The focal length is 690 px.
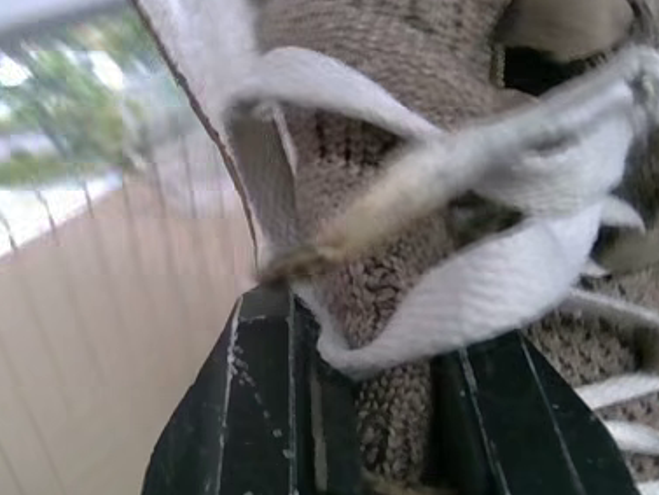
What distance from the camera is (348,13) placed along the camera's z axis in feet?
0.26

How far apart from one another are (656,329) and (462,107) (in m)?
0.04

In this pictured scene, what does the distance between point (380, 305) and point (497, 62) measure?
3.4cm

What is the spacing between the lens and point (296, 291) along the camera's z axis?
0.239 feet

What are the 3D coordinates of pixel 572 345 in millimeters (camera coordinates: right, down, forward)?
(32, 13, 93)

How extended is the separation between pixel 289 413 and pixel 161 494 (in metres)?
0.01

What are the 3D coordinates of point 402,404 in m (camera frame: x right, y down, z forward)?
(0.007, 0.016, 0.069)

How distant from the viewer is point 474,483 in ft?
0.20

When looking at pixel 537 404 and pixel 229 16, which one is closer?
pixel 537 404

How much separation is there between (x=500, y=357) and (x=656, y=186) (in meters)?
0.05

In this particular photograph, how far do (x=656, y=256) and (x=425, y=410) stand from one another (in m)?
0.05

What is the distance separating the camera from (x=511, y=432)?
0.205 feet

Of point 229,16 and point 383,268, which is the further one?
point 229,16

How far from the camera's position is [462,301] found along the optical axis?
2.63 inches

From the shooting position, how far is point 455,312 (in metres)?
0.07

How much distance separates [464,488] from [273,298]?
2.6 centimetres

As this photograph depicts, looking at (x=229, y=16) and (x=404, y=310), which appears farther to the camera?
(x=229, y=16)

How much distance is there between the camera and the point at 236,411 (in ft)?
0.21

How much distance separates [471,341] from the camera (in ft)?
0.22

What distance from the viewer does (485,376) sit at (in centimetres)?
6.6

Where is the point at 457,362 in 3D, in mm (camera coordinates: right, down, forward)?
(12, 11, 67)
